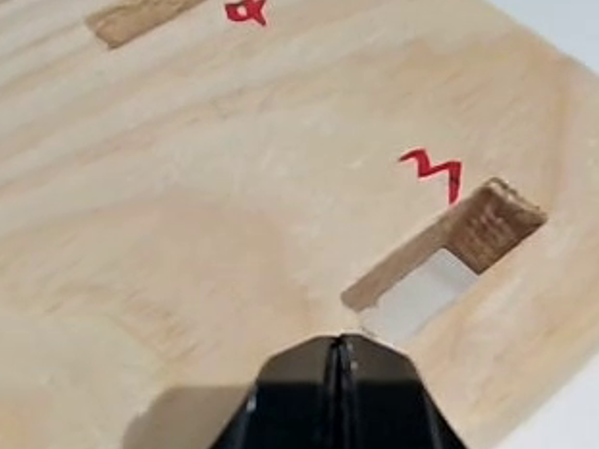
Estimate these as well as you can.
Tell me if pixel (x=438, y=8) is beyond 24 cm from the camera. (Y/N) N
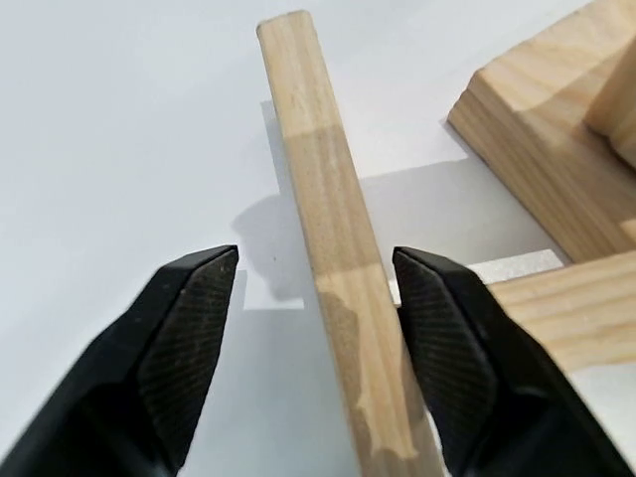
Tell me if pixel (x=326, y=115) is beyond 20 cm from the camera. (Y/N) N
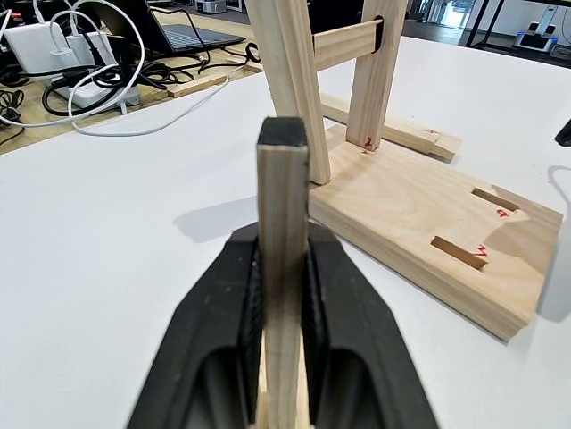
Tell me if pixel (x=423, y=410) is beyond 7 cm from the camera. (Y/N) N
